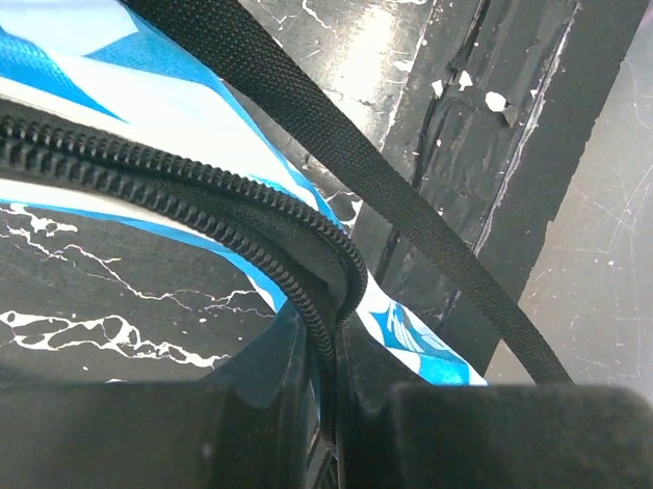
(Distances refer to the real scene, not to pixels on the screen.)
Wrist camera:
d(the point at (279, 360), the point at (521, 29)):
0.325 meters
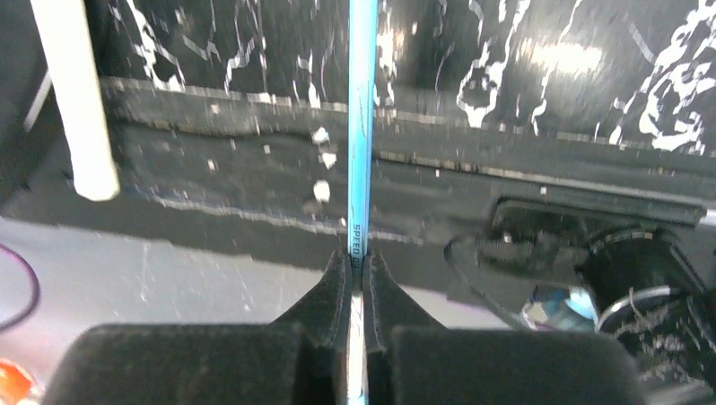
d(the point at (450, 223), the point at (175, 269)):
0.275 meters
